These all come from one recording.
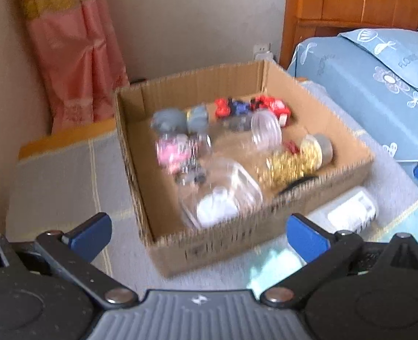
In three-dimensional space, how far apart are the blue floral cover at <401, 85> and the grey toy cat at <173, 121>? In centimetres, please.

82.9 cm.

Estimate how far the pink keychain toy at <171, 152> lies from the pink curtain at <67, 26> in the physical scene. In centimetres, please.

48.8 cm.

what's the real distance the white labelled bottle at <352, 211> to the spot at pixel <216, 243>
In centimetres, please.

13.1 cm.

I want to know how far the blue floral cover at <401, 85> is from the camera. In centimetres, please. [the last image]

71.9 cm.

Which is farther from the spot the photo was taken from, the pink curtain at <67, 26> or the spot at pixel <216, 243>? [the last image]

The pink curtain at <67, 26>.

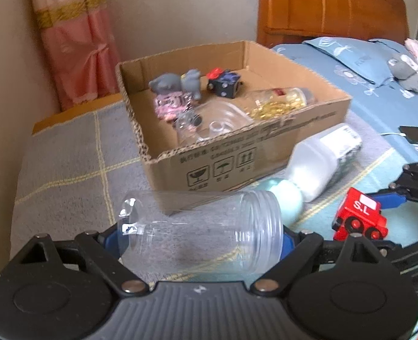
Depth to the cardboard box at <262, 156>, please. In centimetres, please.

21.5 cm.

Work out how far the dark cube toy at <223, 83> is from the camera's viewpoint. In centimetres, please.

31.7 cm.

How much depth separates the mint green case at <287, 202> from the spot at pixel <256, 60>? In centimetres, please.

17.9 cm.

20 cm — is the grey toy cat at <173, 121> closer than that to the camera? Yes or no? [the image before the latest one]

No.

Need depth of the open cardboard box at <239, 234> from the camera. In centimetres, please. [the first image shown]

23.7 cm.

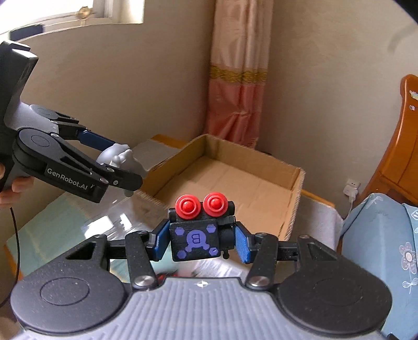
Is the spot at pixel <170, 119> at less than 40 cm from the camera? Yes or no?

No.

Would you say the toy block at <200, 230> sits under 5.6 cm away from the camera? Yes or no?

No.

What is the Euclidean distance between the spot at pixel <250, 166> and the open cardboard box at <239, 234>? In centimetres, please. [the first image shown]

11.5 cm.

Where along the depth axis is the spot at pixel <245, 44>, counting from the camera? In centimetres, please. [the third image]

56.9 cm.

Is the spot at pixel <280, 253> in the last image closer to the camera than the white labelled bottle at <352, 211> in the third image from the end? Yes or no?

Yes.

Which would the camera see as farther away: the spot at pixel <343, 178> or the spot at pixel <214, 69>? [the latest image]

The spot at pixel <343, 178>.

